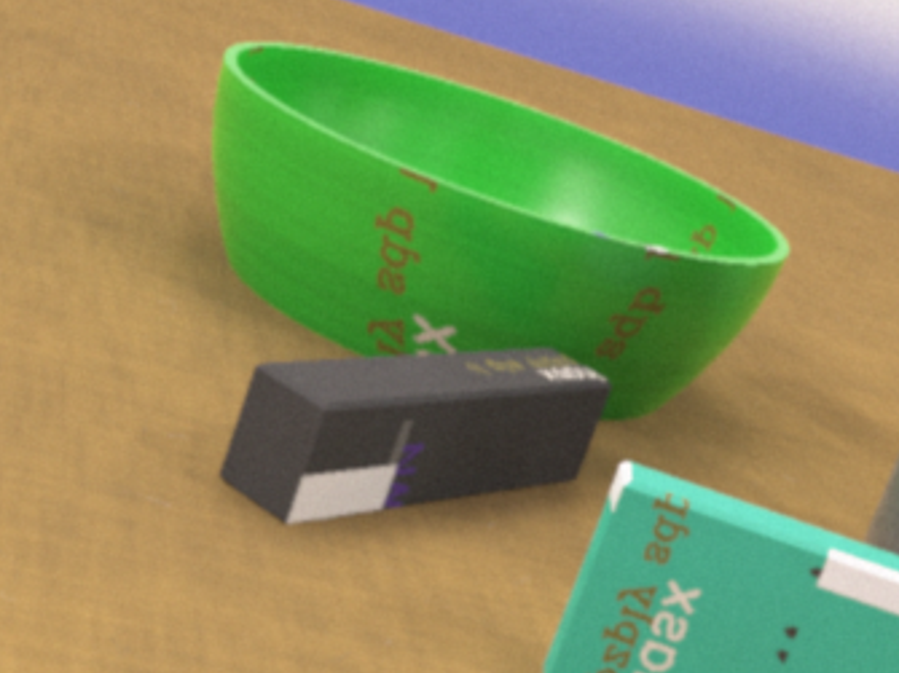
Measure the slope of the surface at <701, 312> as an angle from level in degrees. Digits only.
79
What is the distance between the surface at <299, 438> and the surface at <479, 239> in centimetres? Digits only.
7.5
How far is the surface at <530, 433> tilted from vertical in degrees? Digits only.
0
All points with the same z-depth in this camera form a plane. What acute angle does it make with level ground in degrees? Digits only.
74
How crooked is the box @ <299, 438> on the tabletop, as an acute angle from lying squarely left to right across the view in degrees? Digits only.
51
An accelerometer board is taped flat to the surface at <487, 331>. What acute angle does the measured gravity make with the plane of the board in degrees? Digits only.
22
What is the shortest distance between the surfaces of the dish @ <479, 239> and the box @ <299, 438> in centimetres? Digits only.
1.1
